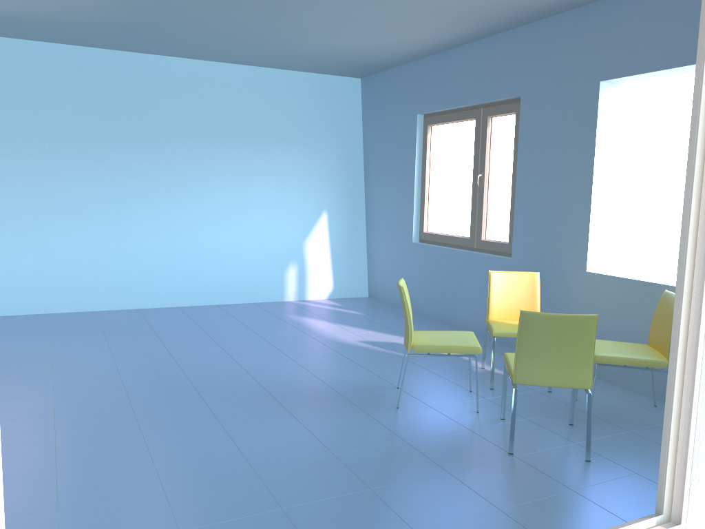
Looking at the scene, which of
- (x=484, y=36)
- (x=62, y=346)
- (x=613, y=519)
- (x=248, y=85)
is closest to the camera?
(x=613, y=519)

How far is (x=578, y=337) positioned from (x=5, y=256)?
503 cm

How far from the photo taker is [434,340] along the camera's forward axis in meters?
3.54

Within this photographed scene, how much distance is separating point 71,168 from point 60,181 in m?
0.16

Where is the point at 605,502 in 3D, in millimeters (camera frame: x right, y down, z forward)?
(1025, 964, 2474)

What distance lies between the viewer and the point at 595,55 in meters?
4.05

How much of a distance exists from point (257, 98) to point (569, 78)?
134 inches

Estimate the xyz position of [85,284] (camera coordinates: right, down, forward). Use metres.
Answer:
(-2.56, 0.19, 5.84)

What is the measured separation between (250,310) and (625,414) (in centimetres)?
372

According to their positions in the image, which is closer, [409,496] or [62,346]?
[409,496]

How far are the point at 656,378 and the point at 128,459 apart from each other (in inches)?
119

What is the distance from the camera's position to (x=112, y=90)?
585 cm

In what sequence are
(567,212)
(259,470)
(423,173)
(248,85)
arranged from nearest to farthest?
(259,470), (567,212), (423,173), (248,85)

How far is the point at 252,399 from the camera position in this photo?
11.7ft

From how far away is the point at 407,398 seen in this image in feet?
12.0

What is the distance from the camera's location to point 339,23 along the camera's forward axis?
15.5 ft

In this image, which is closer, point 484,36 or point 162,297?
point 484,36

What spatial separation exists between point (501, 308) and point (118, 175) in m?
3.86

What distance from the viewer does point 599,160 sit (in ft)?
13.5

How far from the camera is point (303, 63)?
6.29 metres

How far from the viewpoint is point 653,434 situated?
10.5 ft

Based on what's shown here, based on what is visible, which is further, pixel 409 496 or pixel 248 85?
pixel 248 85

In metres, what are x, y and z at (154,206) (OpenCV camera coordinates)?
(-1.95, -0.57, 6.01)
